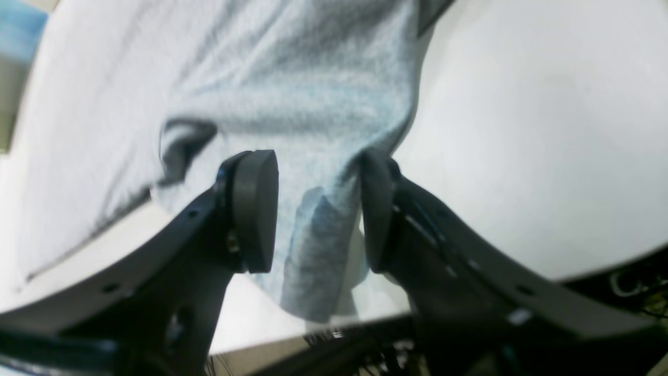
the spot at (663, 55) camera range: 8.8 cm
